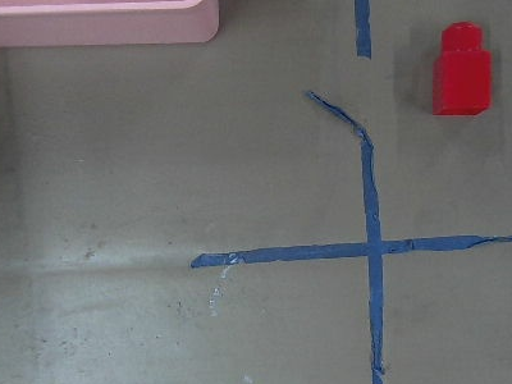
Looking at the picture, what's the actual width of the red block? (Unit: inches)

Just about 1.4 inches.

What is the distance between the camera and the red block? (Unit: inches)

Close to 15.2 inches.

What does the red block measure lengthwise? (Unit: inches)

I'd guess 2.4 inches.

